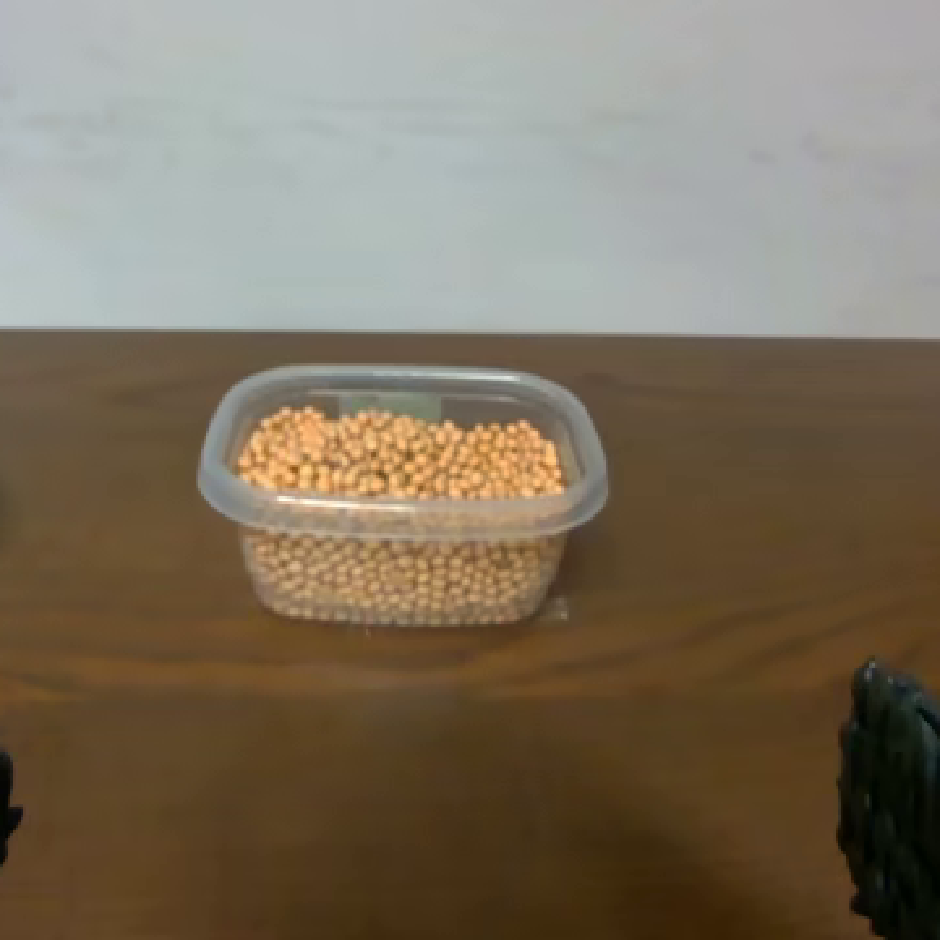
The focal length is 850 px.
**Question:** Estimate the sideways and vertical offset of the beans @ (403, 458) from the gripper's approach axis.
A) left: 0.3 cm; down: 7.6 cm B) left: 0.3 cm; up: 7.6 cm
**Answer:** A) left: 0.3 cm; down: 7.6 cm

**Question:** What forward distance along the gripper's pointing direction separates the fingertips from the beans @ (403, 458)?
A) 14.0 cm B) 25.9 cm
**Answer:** B) 25.9 cm

